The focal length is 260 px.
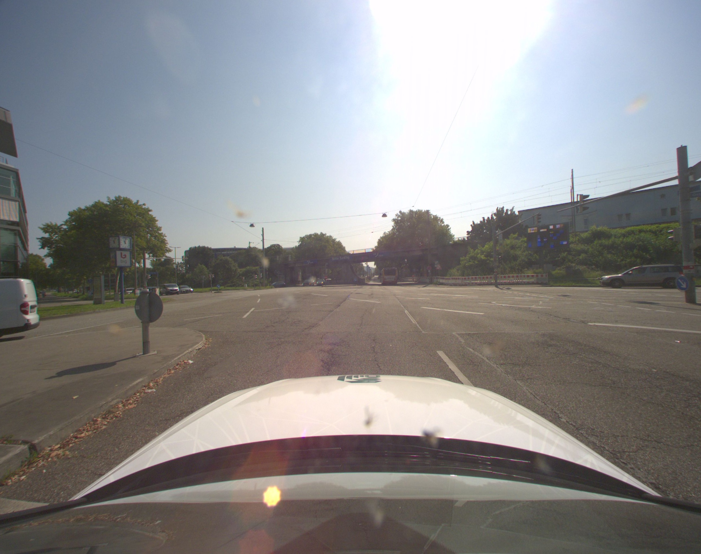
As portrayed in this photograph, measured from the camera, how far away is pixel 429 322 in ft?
27.5

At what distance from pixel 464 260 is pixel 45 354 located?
39234 millimetres

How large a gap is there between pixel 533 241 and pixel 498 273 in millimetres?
5113

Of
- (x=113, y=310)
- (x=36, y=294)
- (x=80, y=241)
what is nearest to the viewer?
(x=36, y=294)

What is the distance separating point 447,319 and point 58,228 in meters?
68.0

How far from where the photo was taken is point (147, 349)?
532 centimetres

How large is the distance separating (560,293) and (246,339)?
18616mm

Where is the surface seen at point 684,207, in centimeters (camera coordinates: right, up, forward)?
(5617, 1141, 4479)

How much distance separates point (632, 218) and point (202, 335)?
7074 centimetres

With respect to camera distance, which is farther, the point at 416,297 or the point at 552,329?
the point at 416,297

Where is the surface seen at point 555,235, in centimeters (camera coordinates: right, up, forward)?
(2225, 435, 2910)

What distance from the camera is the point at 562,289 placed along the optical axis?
19.3m

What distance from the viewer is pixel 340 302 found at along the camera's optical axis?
1495cm

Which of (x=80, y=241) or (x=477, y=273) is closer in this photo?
(x=477, y=273)

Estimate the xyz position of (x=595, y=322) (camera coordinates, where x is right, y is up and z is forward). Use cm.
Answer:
(698, -135, 763)

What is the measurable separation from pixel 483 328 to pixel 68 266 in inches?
2567

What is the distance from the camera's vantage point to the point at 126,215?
39646 mm

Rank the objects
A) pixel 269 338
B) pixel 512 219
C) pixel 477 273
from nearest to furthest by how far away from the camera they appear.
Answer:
pixel 269 338 < pixel 477 273 < pixel 512 219

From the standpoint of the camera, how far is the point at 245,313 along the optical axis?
11.7 metres

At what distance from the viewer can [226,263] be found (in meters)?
67.4

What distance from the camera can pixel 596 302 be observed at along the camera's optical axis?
11.9 m

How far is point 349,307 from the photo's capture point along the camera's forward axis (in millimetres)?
12317

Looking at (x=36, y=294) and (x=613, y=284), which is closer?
(x=36, y=294)
